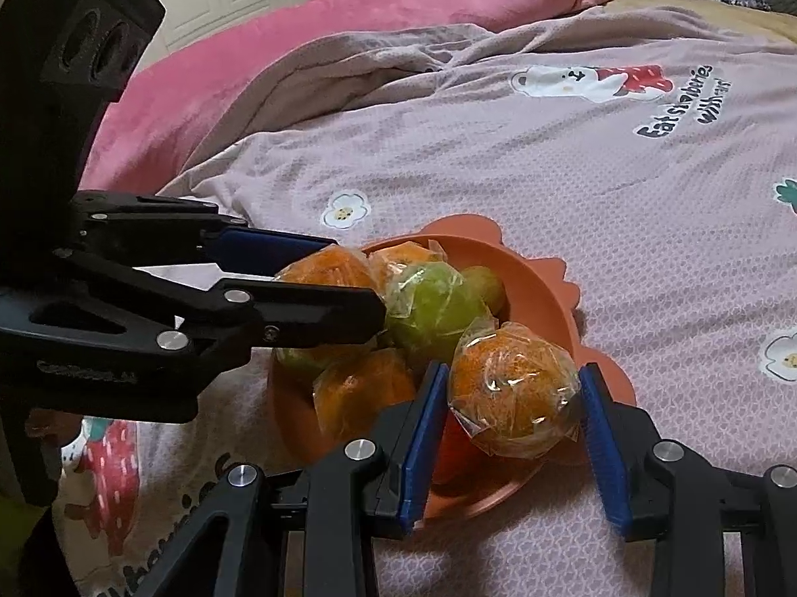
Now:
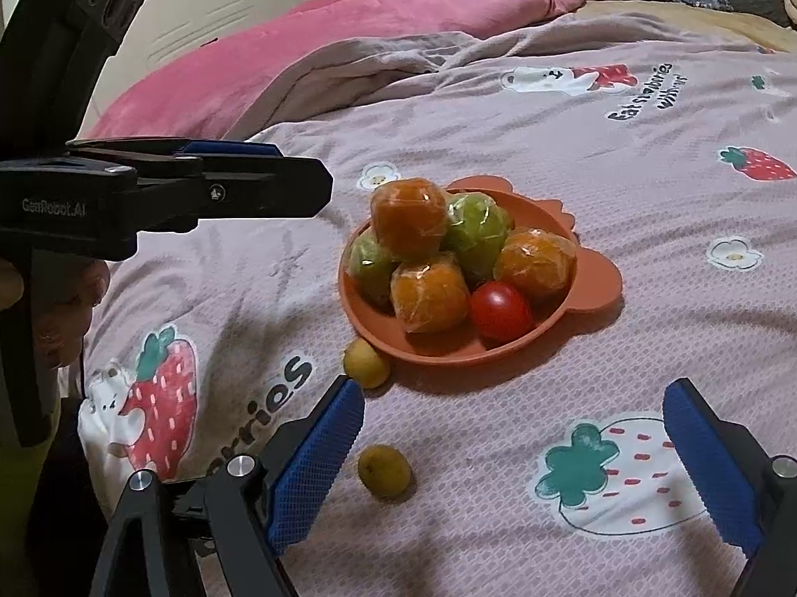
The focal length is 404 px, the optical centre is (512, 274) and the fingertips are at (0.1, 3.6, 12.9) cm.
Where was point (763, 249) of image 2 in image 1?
out of view
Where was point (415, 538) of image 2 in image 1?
out of view
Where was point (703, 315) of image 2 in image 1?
[745, 466]
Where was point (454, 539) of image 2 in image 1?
out of view
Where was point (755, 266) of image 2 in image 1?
out of view
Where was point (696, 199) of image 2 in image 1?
[750, 266]
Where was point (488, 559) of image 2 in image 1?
out of view
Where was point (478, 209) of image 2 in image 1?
[436, 292]
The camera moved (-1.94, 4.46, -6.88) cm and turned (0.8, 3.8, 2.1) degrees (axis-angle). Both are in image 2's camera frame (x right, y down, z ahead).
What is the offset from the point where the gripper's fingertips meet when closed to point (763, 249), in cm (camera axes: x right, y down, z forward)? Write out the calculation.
Match in image 1: out of view, so can't triangulate
Depth by eye: about 21.2 cm
Right of the camera: about 15.3 cm
Down from the camera: about -1.5 cm
From the fingertips = (right, down, depth) - fingertips = (15.3, -1.5, 21.2) - (0.1, 3.6, 12.9) = (15.2, -5.1, 8.3) cm
If I closed now, would that point be between the fingertips? no
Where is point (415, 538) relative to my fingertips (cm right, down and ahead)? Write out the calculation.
Match in image 1: out of view, so can't triangulate
Depth by eye: about 13.2 cm
Right of the camera: about -3.8 cm
Down from the camera: about 10.5 cm
From the fingertips = (right, down, depth) - fingertips = (-3.8, 10.5, 13.2) - (0.1, 3.6, 12.9) = (-3.9, 6.9, 0.3) cm
If I closed now, would that point be between the fingertips? no
